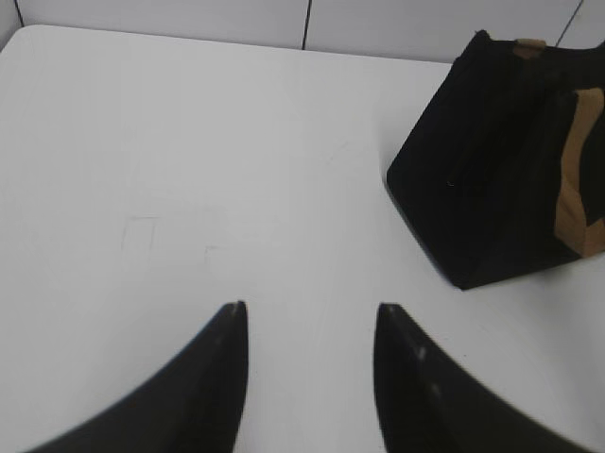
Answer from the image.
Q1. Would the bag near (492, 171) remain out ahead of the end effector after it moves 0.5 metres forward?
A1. No.

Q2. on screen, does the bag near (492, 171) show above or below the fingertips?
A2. Above.

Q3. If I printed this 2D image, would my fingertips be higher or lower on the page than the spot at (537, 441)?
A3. Higher.

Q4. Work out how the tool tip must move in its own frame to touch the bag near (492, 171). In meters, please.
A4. Right: 0.139 metres, down: 0.022 metres, forward: 0.244 metres.

